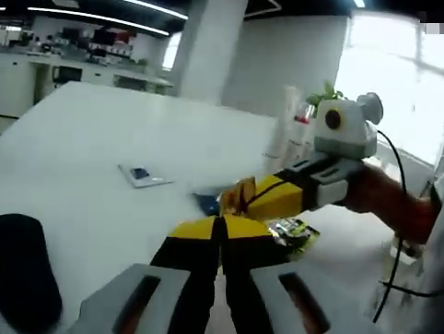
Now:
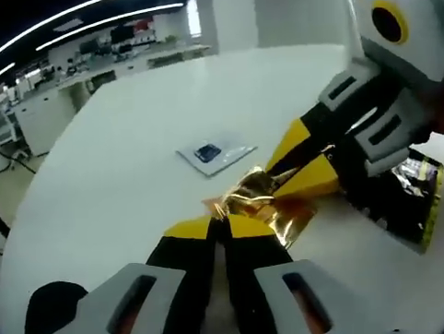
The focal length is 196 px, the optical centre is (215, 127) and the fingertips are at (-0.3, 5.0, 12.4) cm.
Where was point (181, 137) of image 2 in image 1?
[124, 156]
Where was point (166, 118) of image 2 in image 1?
[118, 137]
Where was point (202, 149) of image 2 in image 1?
[136, 169]
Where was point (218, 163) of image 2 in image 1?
[145, 182]
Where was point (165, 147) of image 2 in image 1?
[112, 158]
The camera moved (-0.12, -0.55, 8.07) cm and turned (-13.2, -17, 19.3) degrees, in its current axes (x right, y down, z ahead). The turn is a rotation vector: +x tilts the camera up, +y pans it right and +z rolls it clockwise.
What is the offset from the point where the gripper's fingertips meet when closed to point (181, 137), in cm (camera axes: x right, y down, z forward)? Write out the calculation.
Match in image 1: (124, 156)
Lens distortion: too large to triangulate
Depth: about 23.3 cm
Right of the camera: about -4.2 cm
Down from the camera: about 1.3 cm
From the fingertips = (right, down, depth) - fingertips = (-4.2, 1.3, 23.3) - (-0.3, 5.0, 12.4) = (-3.9, -3.7, 10.9) cm
Between the fingers? no
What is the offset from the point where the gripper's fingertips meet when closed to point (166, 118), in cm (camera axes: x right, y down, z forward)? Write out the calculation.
Match in image 1: (118, 137)
Lens distortion: too large to triangulate
Depth: about 29.7 cm
Right of the camera: about -7.6 cm
Down from the camera: about -1.3 cm
From the fingertips = (right, down, depth) - fingertips = (-7.6, -1.3, 29.7) - (-0.3, 5.0, 12.4) = (-7.3, -6.3, 17.3) cm
Between the fingers? no
